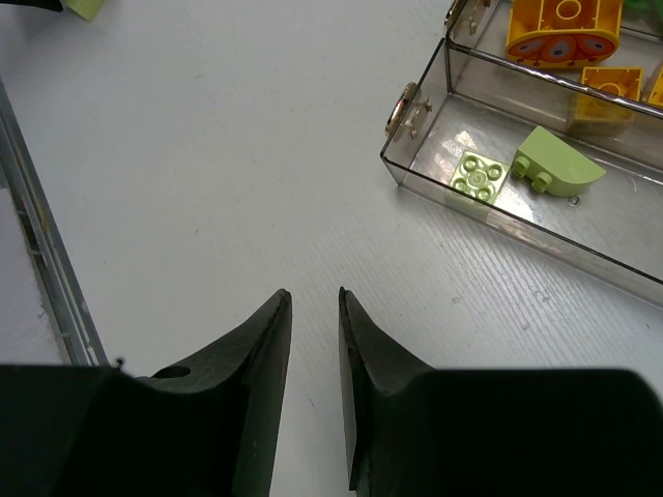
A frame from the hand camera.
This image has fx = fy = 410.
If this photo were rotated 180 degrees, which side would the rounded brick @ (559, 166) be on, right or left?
Left.
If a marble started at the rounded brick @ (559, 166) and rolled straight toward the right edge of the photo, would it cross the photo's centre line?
No.
